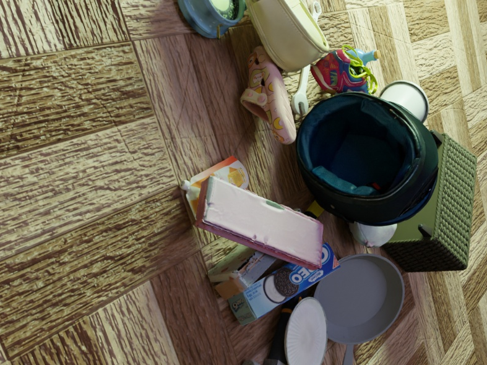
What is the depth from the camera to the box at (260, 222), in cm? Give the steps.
Edges: (198, 199), (322, 248)
Real size across the view ≈ 21.6 cm
Size in the image = sqrt((322 - 198)^2 + (248 - 199)^2) = 133 px
Focal length ≈ 570 px
Depth = focal length * real size / size in the image = 570 * 21.6 / 133 = 92.6 cm
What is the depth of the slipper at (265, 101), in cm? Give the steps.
Edges: (255, 47), (286, 144)
Real size across the view ≈ 18.2 cm
Size in the image = sqrt((286 - 255)^2 + (144 - 47)^2) = 102 px
Depth = focal length * real size / size in the image = 570 * 18.2 / 102 = 101.7 cm
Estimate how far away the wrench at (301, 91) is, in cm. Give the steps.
Edges: (314, 1), (298, 116)
Real size across the view ≈ 24.4 cm
Size in the image = sqrt((314 - 298)^2 + (116 - 1)^2) = 116 px
Depth = focal length * real size / size in the image = 570 * 24.4 / 116 = 119.9 cm
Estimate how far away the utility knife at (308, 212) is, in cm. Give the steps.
Edges: (284, 205), (322, 244)
Real size across the view ≈ 10.9 cm
Size in the image = sqrt((322 - 284)^2 + (244 - 205)^2) = 54 px
Depth = focal length * real size / size in the image = 570 * 10.9 / 54 = 115.1 cm
